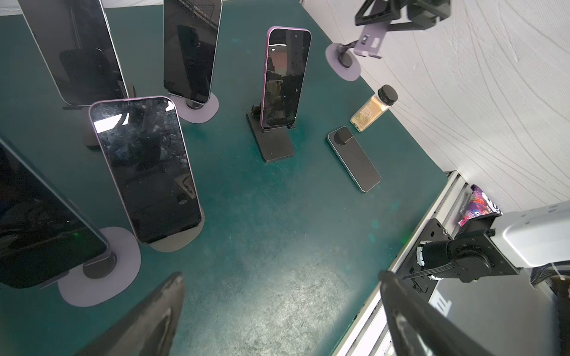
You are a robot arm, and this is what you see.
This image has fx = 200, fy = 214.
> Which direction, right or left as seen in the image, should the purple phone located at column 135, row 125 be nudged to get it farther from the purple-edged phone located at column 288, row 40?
left
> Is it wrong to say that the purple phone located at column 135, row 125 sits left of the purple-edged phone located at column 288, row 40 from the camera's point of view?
no
